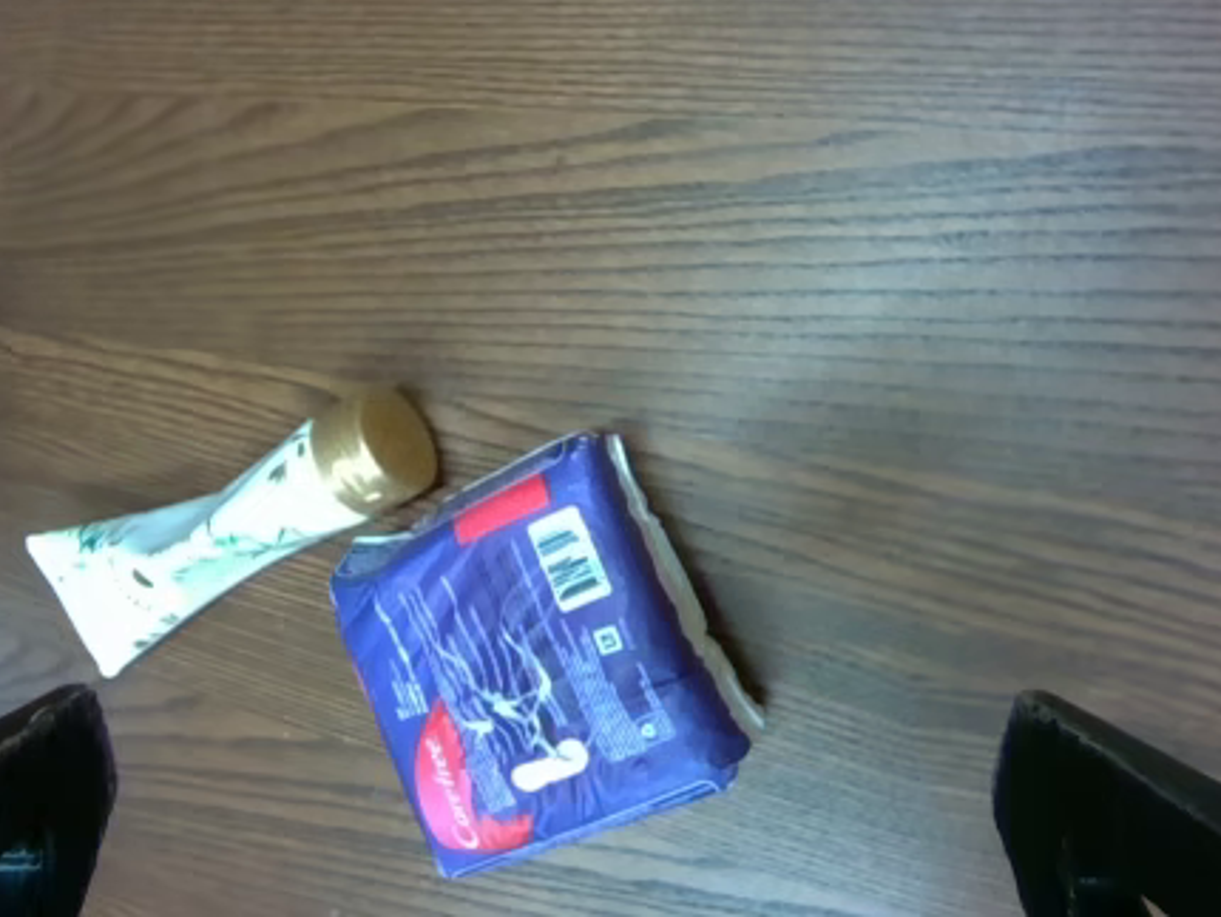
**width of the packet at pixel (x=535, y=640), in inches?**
5.0 inches.

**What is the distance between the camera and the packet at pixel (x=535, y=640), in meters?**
0.315 meters.

